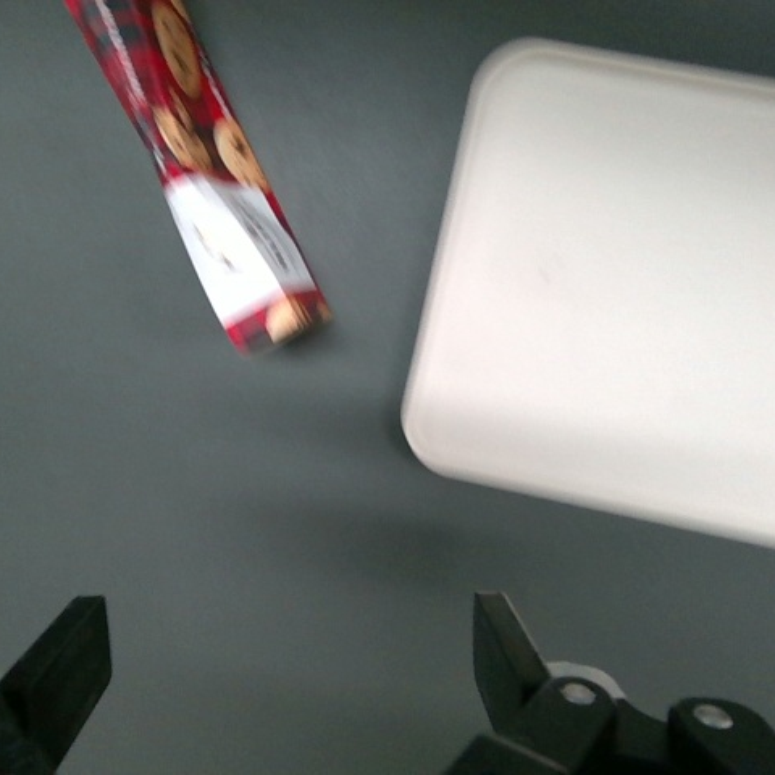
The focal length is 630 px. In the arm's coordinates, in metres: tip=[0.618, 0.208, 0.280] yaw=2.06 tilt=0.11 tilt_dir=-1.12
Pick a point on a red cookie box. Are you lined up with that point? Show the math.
Red cookie box: pixel (265, 294)
Spot straight below the gripper: (354, 408)
Gap right in the image ≈ -0.041 m
Gap up in the image ≈ 0.078 m
Image right, in the arm's axes = (cos(yaw), sin(yaw)) = (cos(2.06), sin(2.06)) = (-0.470, 0.883)
Image up, in the arm's axes = (-sin(yaw), cos(yaw)) = (-0.883, -0.470)
Move = gap right · image right + gap up · image up = -0.041 · (-0.470, 0.883) + 0.078 · (-0.883, -0.470) = (-0.050, -0.073) m
Target = tip + move = (0.618, 0.208) + (-0.050, -0.073) = (0.568, 0.135) m
Length of the move = √((-0.050)² + (-0.073)²) = 0.088 m
Lined up (within 0.02 m)? 0.088 ≥ 0.02, so no
